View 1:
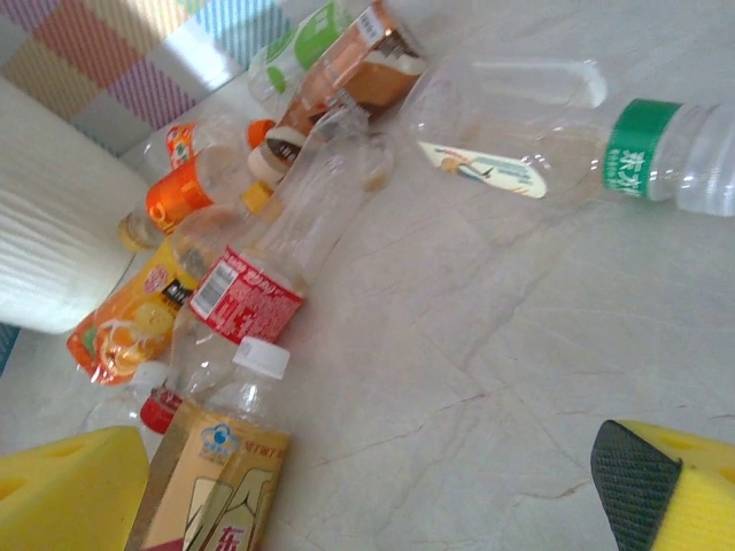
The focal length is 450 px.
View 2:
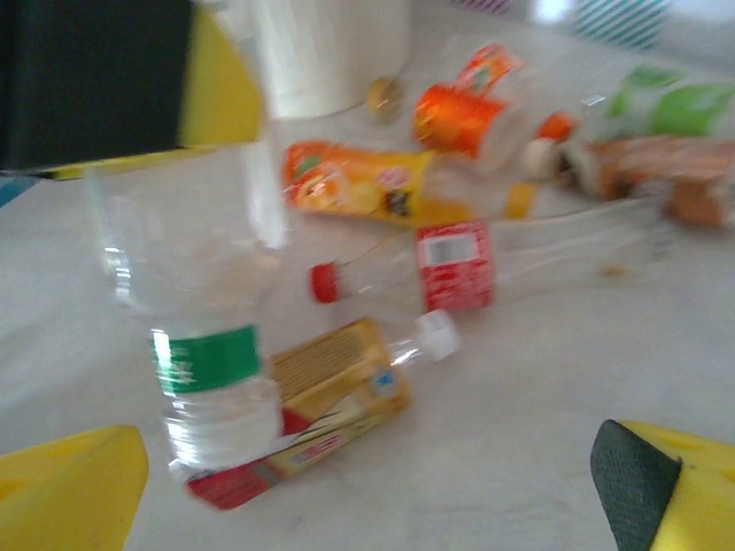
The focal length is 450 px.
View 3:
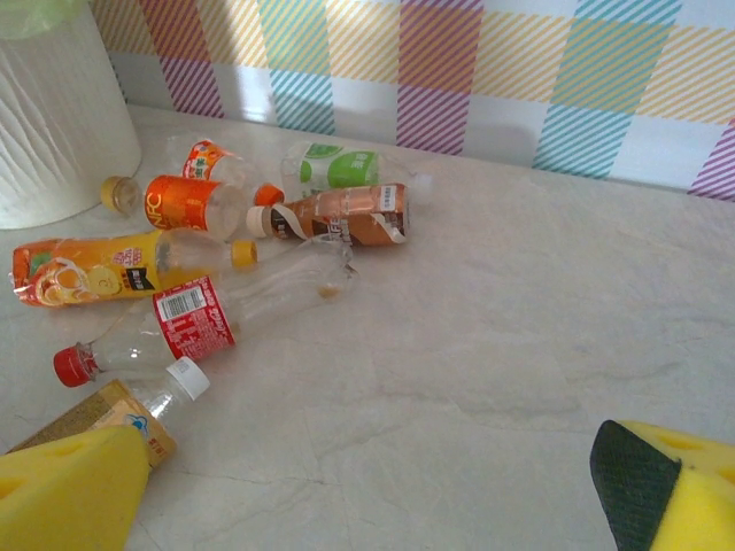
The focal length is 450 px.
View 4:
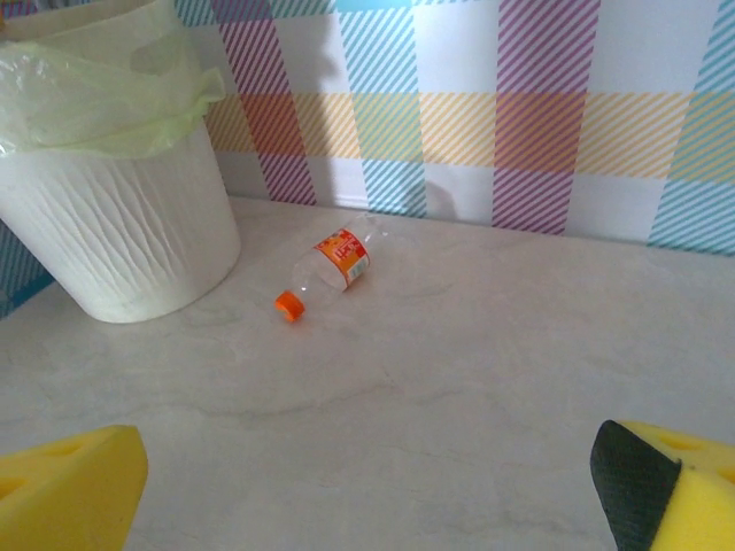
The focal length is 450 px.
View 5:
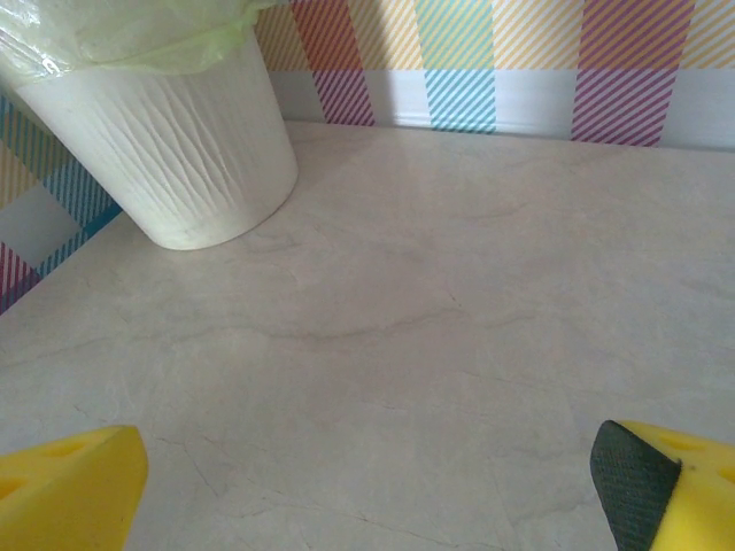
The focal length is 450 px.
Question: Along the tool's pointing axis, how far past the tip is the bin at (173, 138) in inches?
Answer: 14.9 in

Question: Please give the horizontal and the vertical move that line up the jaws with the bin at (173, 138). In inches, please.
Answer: Left by 7.3 in / up by 0.1 in

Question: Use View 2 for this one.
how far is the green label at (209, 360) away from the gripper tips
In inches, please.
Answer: 3.1 in

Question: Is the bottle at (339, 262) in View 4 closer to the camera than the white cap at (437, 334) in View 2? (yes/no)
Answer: No

